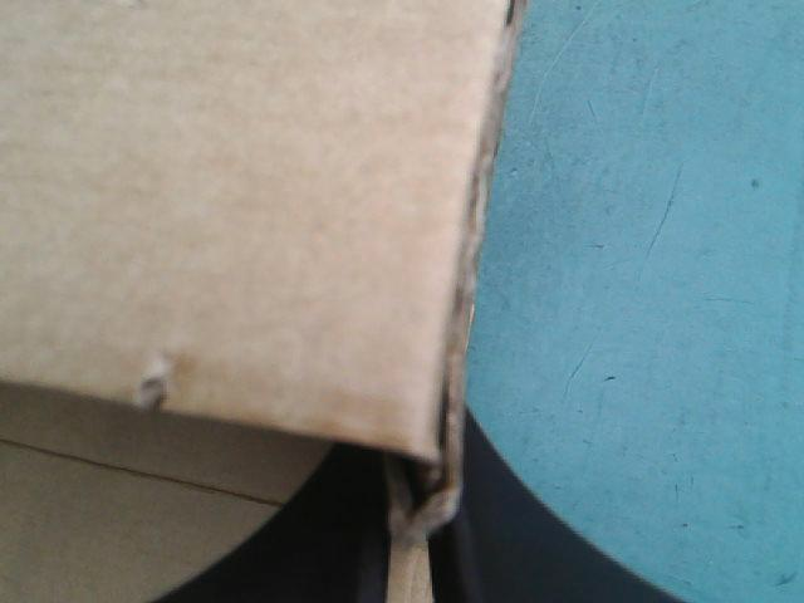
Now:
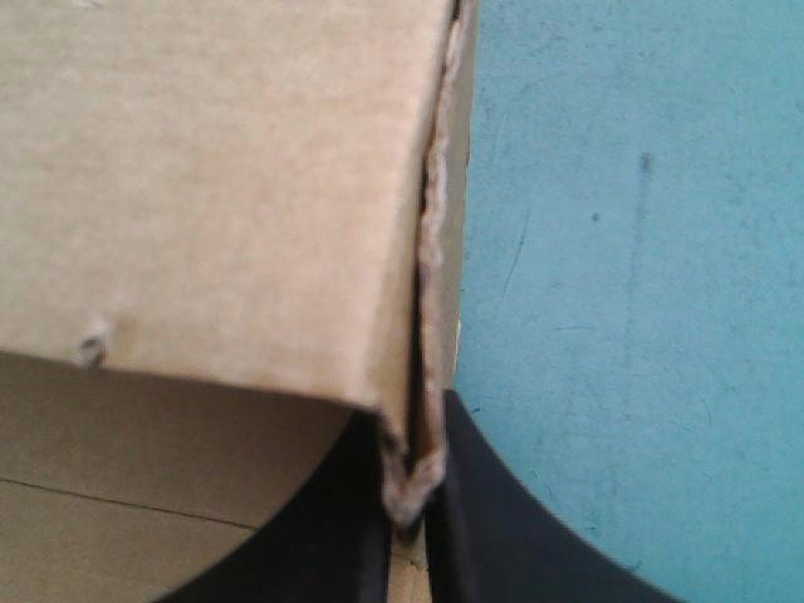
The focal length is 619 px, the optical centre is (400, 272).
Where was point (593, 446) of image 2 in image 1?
[744, 433]
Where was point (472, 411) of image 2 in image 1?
[605, 379]
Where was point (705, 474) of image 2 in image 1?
out of view
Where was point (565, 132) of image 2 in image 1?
[724, 91]
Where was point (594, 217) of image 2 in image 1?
[754, 183]
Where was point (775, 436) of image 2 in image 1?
out of view
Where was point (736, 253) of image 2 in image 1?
out of view
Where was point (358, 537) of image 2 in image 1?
on the gripper
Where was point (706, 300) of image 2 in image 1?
out of view
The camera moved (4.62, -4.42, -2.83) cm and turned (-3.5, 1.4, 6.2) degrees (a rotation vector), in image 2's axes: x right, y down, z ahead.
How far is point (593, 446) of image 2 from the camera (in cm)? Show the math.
Same point in image 1: (744, 433)
Lens distortion: small
Corrected for the turn = (744, 433) rotated by (3.5, -1.4, -6.2) degrees = (733, 355)
Disparity in x = 733 - 593 = 140 px
Pixels from centre = 733 - 400 = 333 px
Depth = (focal length * move right - pixels from centre * move ahead) / disparity = (619 * 4.62 - 333 * (-2.83)) / 140 = (2859.78 - (-942.39)) / 140 = 3802.17 / 140 = 27.2 cm
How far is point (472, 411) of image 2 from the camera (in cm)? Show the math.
Same point in image 1: (605, 379)
Lens distortion: small
Corrected for the turn = (605, 379) rotated by (3.5, -1.4, -6.2) degrees = (595, 318)
Disparity in x = 595 - 472 = 123 px
Pixels from centre = 595 - 400 = 195 px
Depth = (focal length * move right - pixels from centre * move ahead) / disparity = (619 * 4.62 - 195 * (-2.83)) / 123 = (2859.78 - (-551.85)) / 123 = 3411.63 / 123 = 27.7 cm
